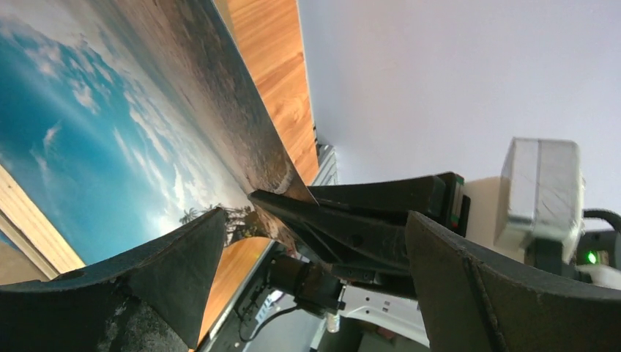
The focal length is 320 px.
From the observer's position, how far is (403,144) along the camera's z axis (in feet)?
2.18

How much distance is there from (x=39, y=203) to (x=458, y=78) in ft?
1.85

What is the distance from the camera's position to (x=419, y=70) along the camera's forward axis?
0.54 m

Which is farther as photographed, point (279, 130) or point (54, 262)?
point (279, 130)

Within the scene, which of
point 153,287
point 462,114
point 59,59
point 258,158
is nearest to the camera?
point 153,287

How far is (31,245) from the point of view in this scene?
22.7 centimetres

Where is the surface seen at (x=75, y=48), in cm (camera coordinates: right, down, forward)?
(-17.2, -9.3, 22.3)

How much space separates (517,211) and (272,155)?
0.13m

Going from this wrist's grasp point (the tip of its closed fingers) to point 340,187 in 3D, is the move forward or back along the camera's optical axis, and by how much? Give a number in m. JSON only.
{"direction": "forward", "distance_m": 0.048}

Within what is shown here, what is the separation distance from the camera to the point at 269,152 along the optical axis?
7.40 inches

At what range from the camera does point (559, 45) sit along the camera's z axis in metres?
0.44

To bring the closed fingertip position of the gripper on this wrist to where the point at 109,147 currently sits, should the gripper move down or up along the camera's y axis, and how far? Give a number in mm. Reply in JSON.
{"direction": "up", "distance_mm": 44}

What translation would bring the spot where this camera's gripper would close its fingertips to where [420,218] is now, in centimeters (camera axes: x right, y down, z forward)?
(4.4, -0.1, -2.0)

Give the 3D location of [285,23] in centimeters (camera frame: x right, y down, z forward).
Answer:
(-4.4, -22.6, 45.8)

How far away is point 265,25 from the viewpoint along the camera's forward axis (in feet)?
1.37

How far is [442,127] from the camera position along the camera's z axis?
60.0 centimetres

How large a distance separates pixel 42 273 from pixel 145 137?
132 millimetres

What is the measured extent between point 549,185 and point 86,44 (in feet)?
0.98

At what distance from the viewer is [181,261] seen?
0.10 m

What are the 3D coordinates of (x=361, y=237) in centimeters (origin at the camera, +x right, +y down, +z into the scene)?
(2.6, 3.4, 18.0)

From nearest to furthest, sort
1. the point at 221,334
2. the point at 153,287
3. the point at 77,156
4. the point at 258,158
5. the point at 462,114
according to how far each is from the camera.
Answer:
the point at 153,287
the point at 258,158
the point at 77,156
the point at 221,334
the point at 462,114

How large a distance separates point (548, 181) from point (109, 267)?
0.486ft

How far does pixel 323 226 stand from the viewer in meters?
0.19

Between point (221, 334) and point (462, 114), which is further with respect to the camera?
point (462, 114)

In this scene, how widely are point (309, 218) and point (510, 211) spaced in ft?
0.36

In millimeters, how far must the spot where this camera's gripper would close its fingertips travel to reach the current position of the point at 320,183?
569

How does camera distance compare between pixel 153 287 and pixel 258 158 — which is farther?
pixel 258 158
